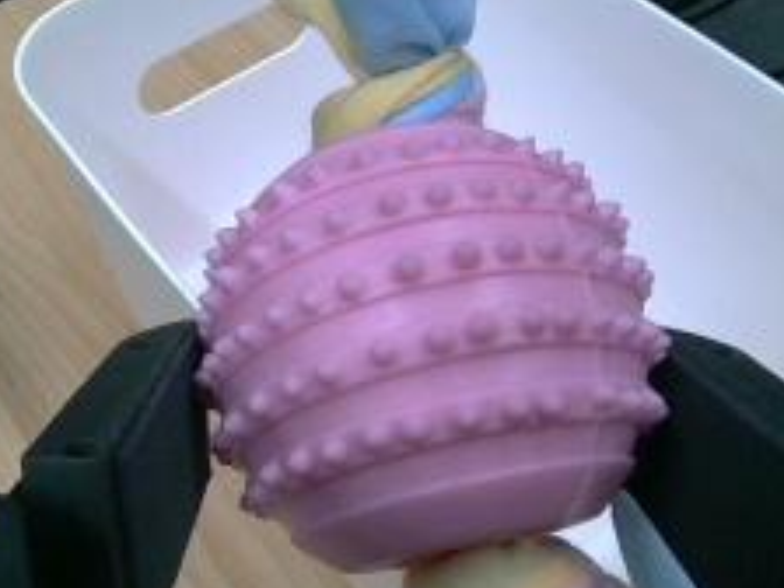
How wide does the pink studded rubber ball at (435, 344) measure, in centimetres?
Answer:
5.3 centimetres
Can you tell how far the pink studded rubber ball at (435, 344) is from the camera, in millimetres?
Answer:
76 millimetres
